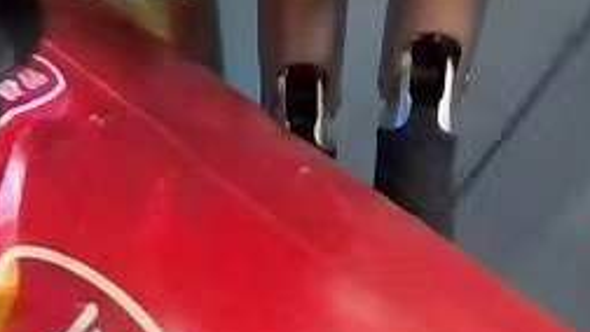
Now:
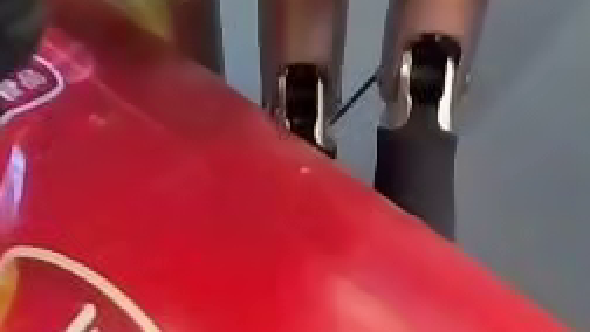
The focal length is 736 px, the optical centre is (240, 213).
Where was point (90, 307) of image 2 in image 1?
moved
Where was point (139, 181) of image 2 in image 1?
moved
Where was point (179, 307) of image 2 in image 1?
moved
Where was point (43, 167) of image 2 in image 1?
moved
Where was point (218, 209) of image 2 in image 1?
moved
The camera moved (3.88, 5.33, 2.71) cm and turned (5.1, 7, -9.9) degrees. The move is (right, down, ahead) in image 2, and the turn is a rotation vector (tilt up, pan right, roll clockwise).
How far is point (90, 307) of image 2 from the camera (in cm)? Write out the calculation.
Same point in image 1: it moved, so can't triangulate
Estimated depth ~ 8.4 cm
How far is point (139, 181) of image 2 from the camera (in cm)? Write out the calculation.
Same point in image 1: it moved, so can't triangulate
Estimated depth ~ 9.0 cm
